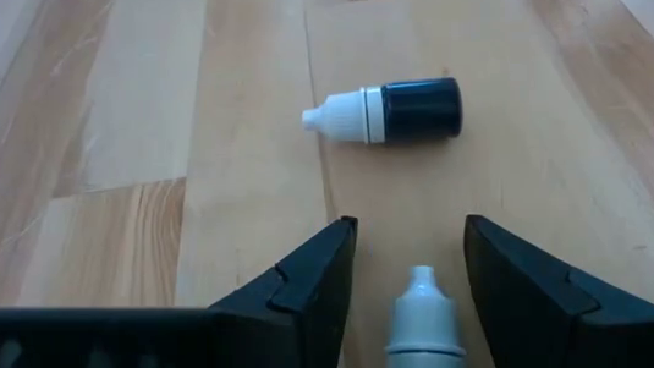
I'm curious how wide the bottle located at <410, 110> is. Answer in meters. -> about 0.017 m
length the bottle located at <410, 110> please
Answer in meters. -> about 0.049 m
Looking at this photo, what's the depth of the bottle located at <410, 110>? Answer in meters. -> about 0.114 m
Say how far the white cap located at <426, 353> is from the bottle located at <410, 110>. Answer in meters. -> about 0.063 m
